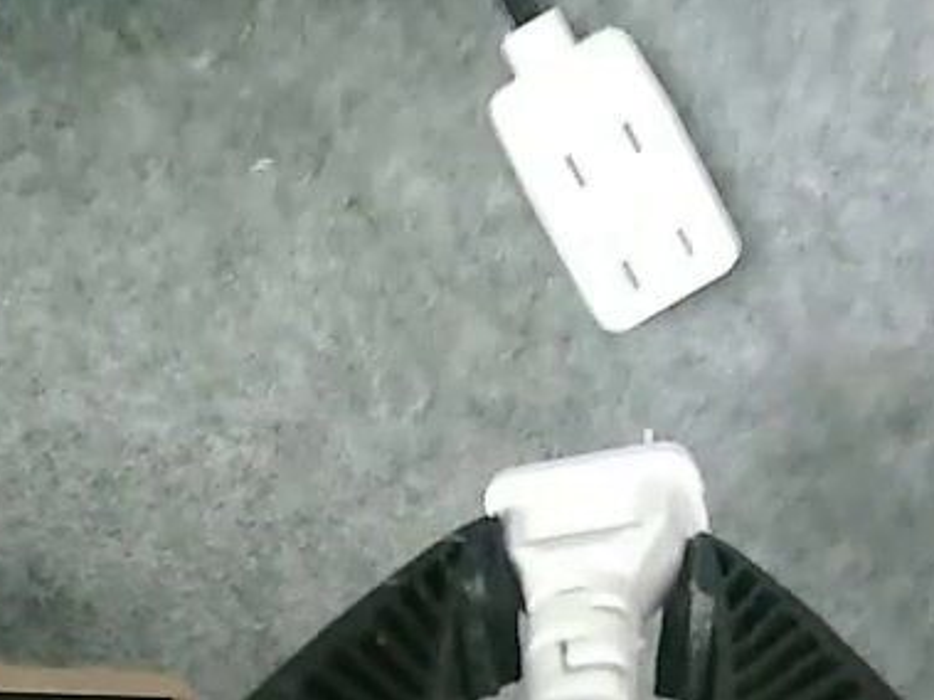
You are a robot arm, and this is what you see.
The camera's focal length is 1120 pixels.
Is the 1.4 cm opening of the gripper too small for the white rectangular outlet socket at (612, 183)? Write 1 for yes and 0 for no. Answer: 1
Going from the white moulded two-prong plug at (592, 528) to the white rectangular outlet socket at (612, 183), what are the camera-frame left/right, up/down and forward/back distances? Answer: 0.1 cm right, 5.5 cm up, 8.6 cm forward.
